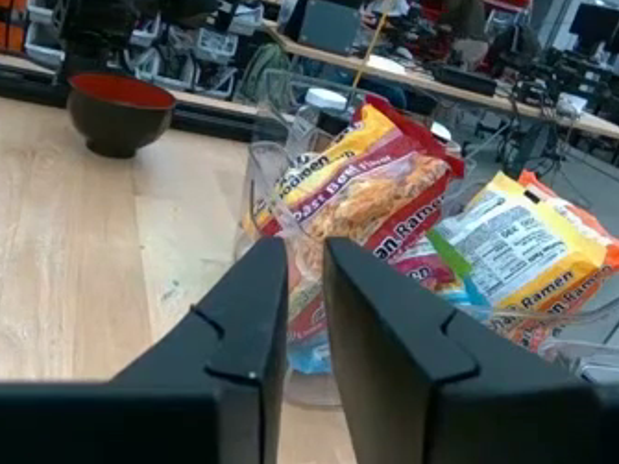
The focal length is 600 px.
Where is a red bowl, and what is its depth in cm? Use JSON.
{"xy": [117, 113], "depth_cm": 58.5}
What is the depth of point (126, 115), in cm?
58.7
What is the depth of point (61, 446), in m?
0.035
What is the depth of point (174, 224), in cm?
52.6
